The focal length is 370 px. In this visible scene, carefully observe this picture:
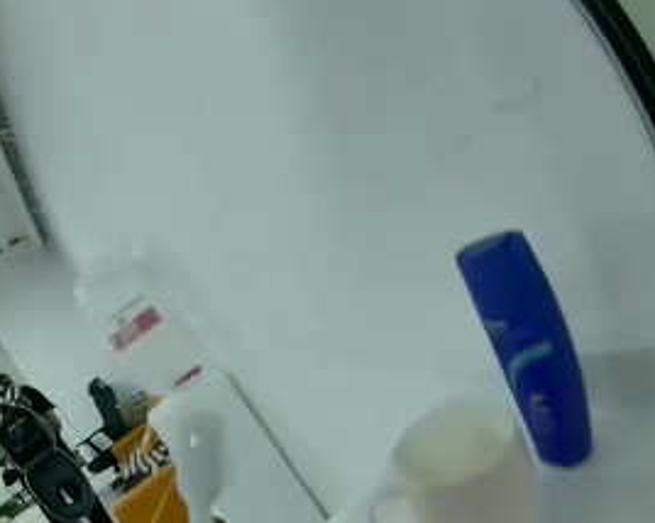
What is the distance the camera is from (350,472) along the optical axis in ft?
2.61

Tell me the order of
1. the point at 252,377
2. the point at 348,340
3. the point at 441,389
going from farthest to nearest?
the point at 252,377
the point at 348,340
the point at 441,389

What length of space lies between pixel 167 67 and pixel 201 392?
0.85 m

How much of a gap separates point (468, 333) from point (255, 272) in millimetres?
390

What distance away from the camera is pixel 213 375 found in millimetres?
1043

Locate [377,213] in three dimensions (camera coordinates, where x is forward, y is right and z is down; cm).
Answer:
(42.6, 5.4, -5.2)

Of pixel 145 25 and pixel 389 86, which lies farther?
pixel 145 25

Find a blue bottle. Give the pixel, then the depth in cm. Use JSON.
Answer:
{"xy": [526, 350], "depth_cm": 24.4}

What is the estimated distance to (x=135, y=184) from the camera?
33.74 inches

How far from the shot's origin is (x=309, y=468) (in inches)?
39.25

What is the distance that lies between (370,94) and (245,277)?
43.6cm

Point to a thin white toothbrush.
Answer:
[199, 475]

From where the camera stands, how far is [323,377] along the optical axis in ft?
2.23

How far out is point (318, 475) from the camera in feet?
3.16

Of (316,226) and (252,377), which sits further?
(252,377)

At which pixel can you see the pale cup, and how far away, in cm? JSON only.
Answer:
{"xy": [465, 487], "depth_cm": 18.3}

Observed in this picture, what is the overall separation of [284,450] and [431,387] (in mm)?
789

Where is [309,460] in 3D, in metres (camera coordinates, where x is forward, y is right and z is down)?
(0.964, -0.027, 0.560)

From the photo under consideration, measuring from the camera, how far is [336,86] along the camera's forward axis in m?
0.38

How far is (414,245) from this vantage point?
411 millimetres
